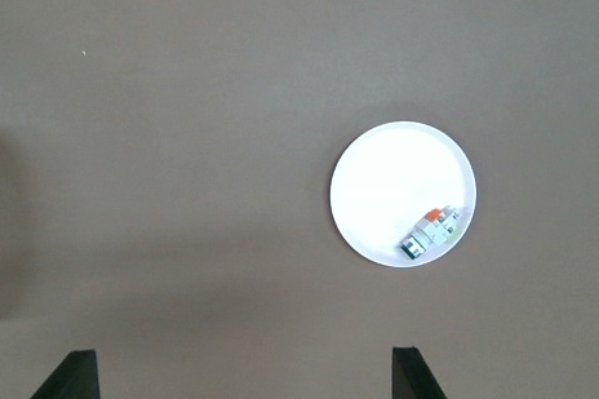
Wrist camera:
> Judging by the image, how wide do you think the white plate located at <402, 171> is? In cm, please. Leave out the unit.
18.4
